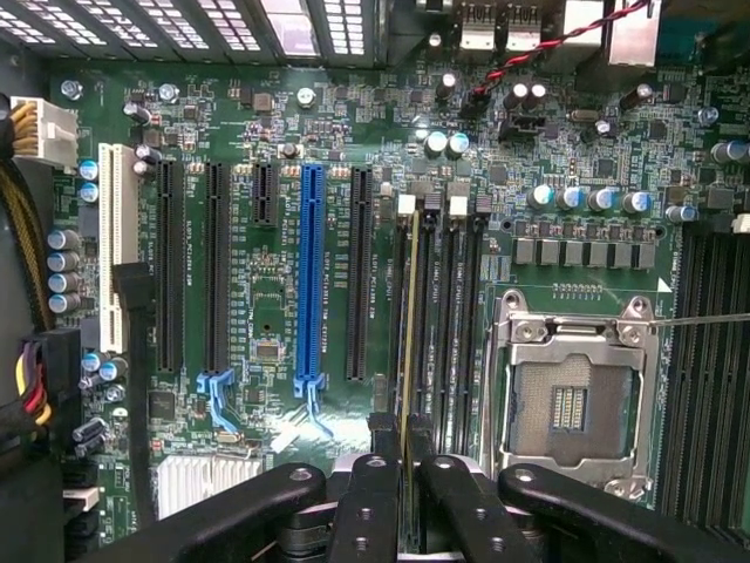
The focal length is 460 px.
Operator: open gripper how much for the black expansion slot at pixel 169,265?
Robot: 1.2 cm.
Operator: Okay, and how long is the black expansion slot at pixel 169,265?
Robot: 8.9 cm.
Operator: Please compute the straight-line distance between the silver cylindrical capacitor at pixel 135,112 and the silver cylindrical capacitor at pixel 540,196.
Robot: 17.0 cm.
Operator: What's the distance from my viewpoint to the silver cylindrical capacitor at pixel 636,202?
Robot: 19.1 cm.
